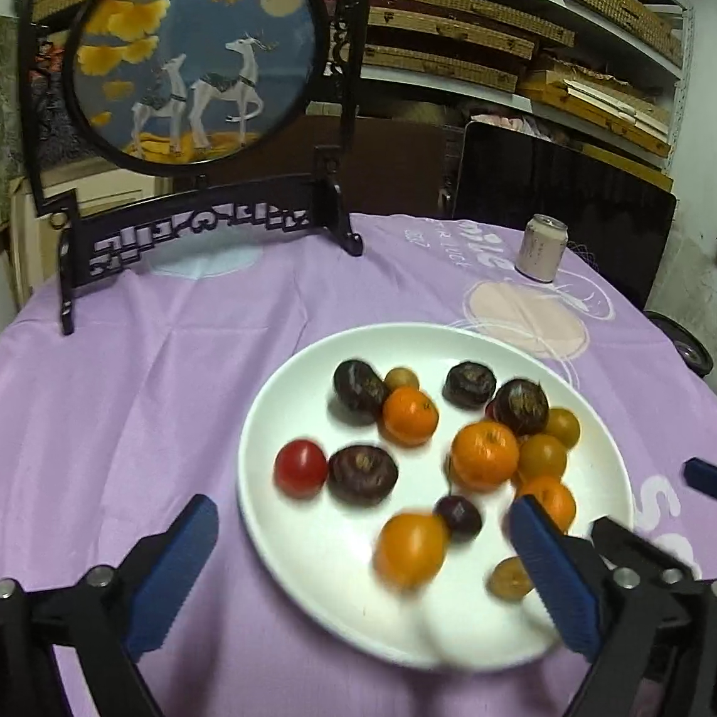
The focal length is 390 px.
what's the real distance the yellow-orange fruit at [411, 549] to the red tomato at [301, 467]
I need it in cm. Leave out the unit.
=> 7.3
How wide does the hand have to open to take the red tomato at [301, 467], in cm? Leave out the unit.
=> 2.9
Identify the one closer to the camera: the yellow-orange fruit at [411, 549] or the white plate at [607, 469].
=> yellow-orange fruit
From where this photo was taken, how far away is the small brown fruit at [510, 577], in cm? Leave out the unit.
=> 17.6
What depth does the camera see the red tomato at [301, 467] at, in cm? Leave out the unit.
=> 20.4
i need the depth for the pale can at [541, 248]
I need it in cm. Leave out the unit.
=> 47.6
